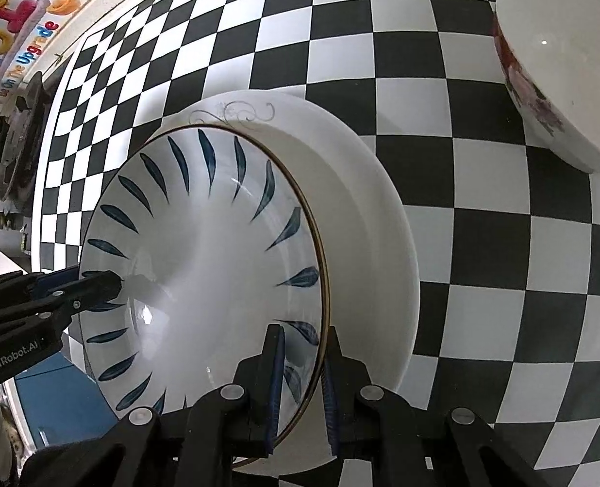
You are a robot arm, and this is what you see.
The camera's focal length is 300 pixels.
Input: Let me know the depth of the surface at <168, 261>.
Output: The depth is 16.2 centimeters.
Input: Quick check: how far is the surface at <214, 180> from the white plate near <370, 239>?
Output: approx 8.2 centimeters
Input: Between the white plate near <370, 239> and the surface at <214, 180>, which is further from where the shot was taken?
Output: The surface at <214, 180>.
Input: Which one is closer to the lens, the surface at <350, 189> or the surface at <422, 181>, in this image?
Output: The surface at <350, 189> is in front.
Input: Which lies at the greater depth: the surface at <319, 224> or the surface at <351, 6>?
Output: The farther one is the surface at <351, 6>.
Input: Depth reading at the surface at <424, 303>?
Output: The camera is 15.2 centimeters from the surface at <424, 303>.
